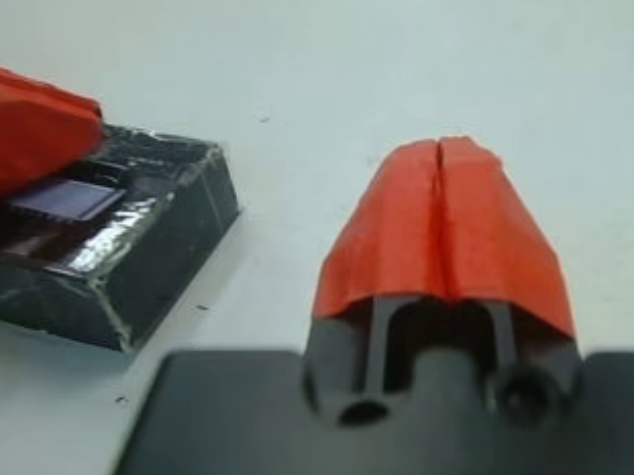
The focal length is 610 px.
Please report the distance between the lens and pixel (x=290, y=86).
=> Its depth is about 22.8 cm.
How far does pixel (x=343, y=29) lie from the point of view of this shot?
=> The camera is 24.8 cm from pixel (x=343, y=29).
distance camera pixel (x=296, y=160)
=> Its depth is about 20.1 cm.
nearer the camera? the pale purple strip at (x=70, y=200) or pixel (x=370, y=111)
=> That would be the pale purple strip at (x=70, y=200).
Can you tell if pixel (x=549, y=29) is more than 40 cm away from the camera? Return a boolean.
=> False
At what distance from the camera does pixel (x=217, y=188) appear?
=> It's roughly 17.8 cm from the lens.
